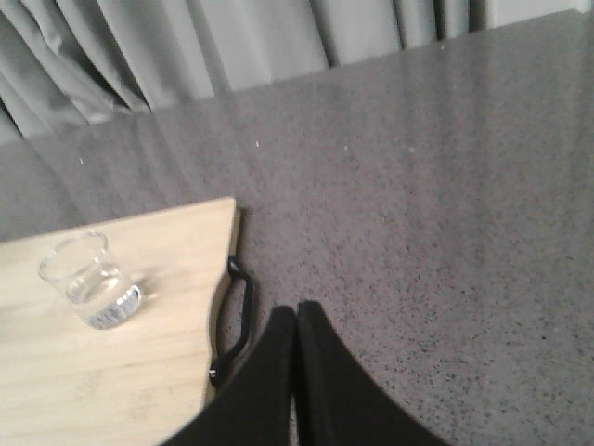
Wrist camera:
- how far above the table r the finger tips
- about 163 millimetres
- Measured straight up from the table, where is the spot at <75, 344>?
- about 16 millimetres
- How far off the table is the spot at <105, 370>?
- about 16 millimetres
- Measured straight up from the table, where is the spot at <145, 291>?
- about 18 millimetres
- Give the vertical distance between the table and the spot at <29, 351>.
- about 17 millimetres
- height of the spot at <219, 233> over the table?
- about 18 millimetres
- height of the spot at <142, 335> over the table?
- about 17 millimetres
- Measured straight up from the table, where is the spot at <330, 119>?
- about 0 millimetres
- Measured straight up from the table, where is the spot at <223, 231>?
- about 19 millimetres
